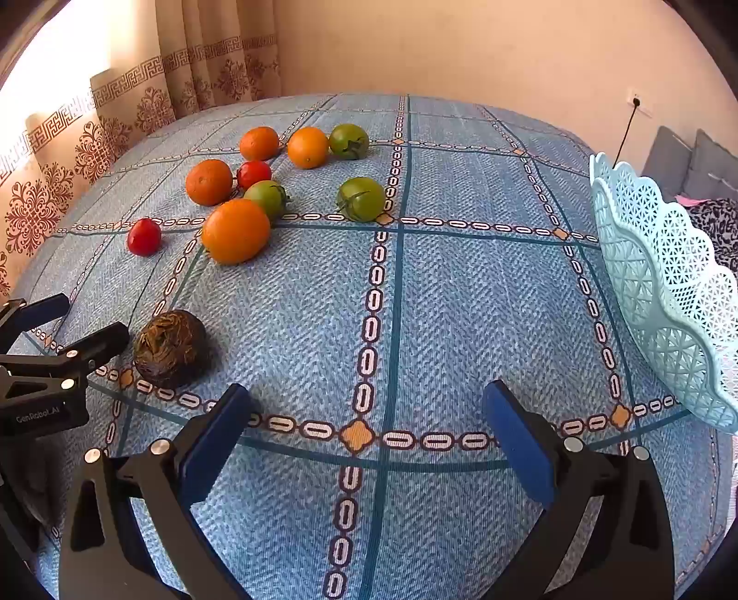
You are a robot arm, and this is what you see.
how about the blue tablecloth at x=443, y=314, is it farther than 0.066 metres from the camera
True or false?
true

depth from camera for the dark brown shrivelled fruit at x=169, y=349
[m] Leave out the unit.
0.10

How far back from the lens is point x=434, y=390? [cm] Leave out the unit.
11

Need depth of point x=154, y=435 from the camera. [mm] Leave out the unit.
93

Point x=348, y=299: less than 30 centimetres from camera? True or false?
true

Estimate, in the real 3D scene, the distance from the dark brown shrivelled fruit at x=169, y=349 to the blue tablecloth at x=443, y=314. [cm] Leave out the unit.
13

